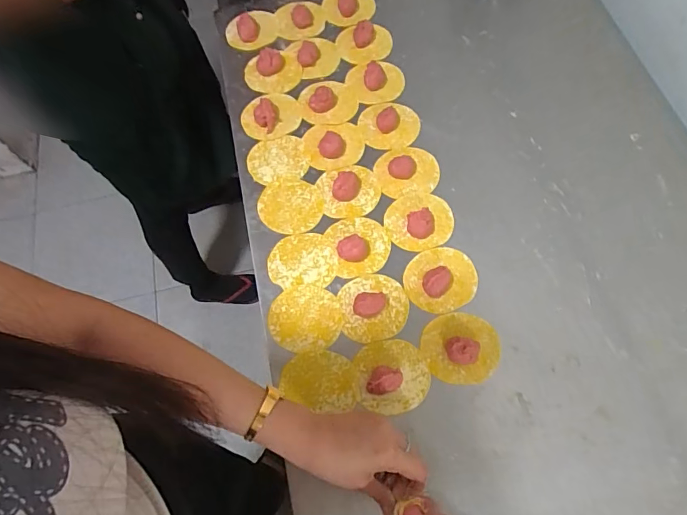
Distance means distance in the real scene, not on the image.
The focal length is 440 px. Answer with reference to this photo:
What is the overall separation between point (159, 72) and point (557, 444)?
0.831m

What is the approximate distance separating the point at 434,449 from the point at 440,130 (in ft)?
1.358

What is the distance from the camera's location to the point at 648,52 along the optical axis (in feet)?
2.227

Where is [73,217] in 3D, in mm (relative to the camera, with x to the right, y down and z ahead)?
(-1021, -152, 1676)

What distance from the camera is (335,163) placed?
1.991 feet

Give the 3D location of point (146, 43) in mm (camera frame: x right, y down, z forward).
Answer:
(-325, -353, 732)

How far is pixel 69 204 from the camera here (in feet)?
5.419

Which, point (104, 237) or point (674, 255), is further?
point (104, 237)

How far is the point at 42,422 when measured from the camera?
7.63 inches

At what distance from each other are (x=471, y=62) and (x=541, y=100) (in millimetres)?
123

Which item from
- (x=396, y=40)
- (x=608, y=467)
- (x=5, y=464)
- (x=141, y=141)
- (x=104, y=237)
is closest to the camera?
(x=5, y=464)

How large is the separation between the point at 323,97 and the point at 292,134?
0.070 meters

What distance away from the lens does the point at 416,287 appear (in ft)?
1.744

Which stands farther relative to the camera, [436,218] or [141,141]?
[141,141]

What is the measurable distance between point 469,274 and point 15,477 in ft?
1.503

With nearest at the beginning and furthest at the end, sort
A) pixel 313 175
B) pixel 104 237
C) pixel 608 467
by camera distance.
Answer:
pixel 608 467 → pixel 313 175 → pixel 104 237

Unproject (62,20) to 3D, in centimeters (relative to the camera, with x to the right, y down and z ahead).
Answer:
(-45.2, -38.1, 71.3)

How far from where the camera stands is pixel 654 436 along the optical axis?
458mm

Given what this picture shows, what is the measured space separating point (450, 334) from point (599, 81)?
0.447 metres

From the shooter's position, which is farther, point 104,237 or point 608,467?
point 104,237

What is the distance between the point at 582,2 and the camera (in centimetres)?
69.0

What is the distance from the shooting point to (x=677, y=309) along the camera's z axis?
50.7cm

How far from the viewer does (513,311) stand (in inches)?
20.46
